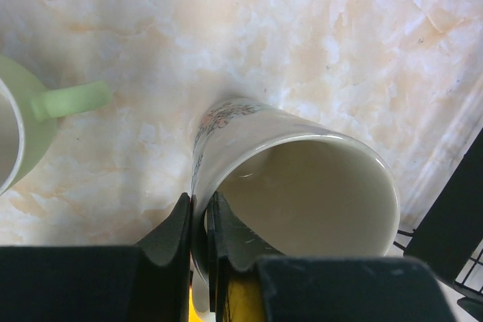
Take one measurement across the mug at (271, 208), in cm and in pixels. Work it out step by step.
Physical size ≈ 9.4 cm
Edges: (193, 208), (398, 208)
Size in the image = 398 − 193 = 205 px
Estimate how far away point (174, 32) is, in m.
0.227
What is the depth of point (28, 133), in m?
0.134
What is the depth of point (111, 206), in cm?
25.0
